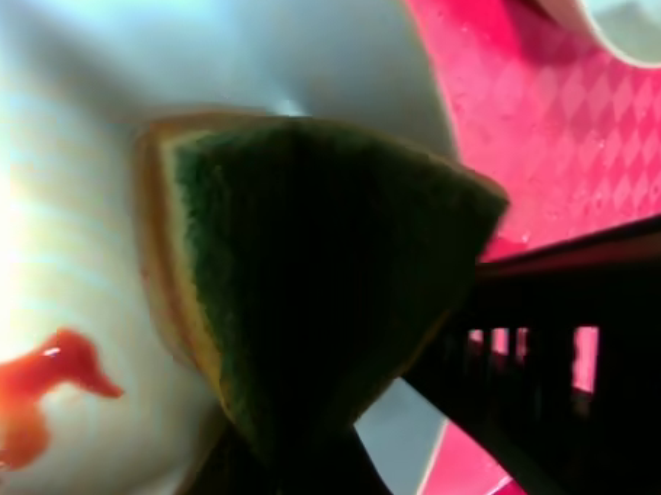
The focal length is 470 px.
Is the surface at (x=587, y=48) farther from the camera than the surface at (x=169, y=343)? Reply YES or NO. YES
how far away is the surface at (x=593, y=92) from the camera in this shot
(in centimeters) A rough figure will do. 16
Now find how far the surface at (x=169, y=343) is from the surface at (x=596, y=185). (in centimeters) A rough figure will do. 16
